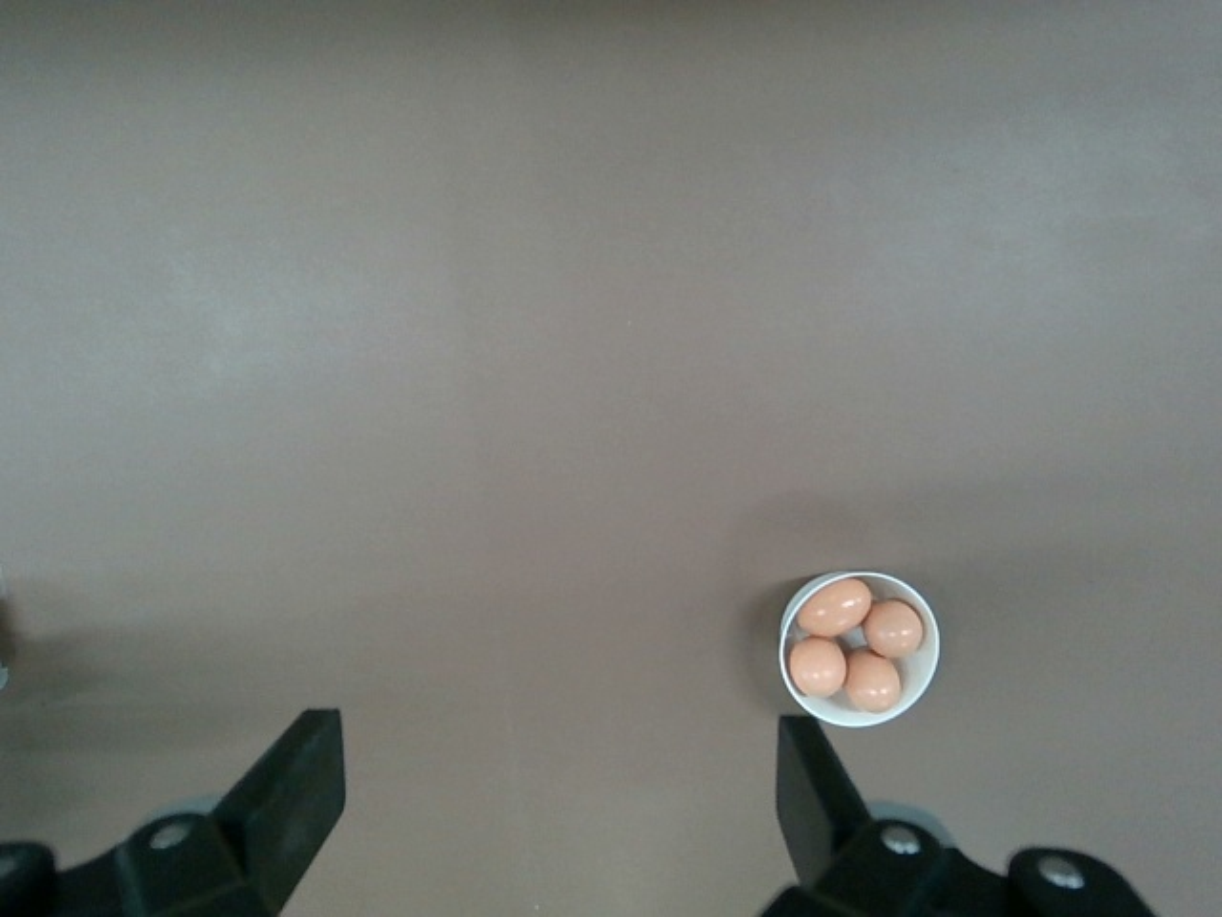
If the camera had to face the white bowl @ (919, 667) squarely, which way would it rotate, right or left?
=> right
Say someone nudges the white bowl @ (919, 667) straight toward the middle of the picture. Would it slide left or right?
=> left
